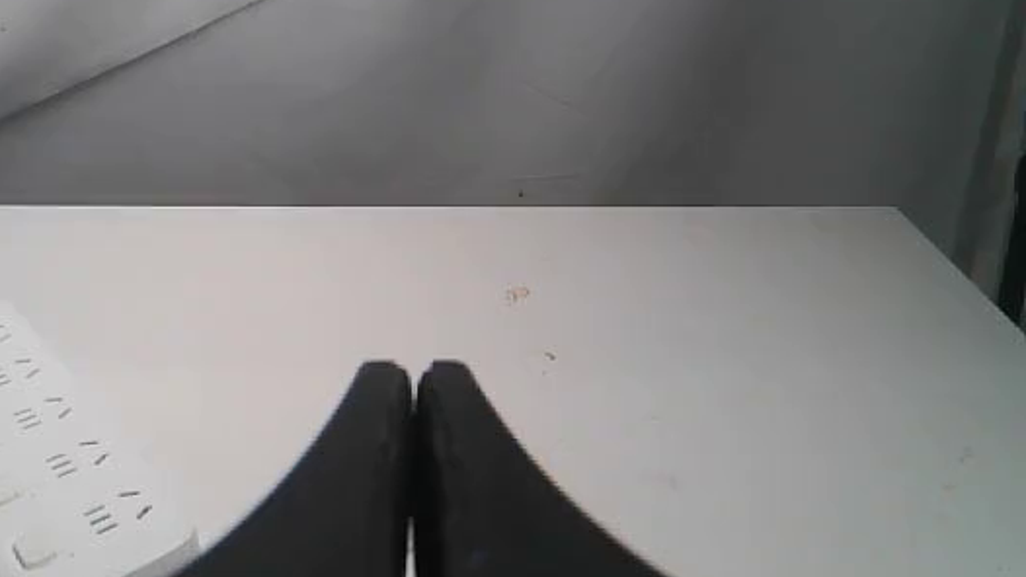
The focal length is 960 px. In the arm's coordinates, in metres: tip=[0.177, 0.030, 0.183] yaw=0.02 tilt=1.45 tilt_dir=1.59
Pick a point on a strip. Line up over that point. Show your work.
Strip: pixel (28, 461)
Going straight down, the gripper lands: below the image
Gap right in the image ≈ -0.162 m
Gap up in the image ≈ 0.231 m
Image right, in the arm's axes = (cos(yaw), sin(yaw)) = (cos(0.02), sin(0.02)) = (1.000, 0.020)
Image up, in the arm's axes = (-sin(yaw), cos(yaw)) = (-0.020, 1.000)
Move = gap right × image right + gap up × image up = -0.162 × (1.000, 0.020) + 0.231 × (-0.020, 1.000) = (-0.167, 0.228) m
Target = tip + move = (0.177, 0.030) + (-0.167, 0.228) = (0.010, 0.258) m
Length of the move = √((-0.167)² + 0.228²) = 0.283 m
Lined up already (within 0.02 m)? 0.283 ≥ 0.02, so no
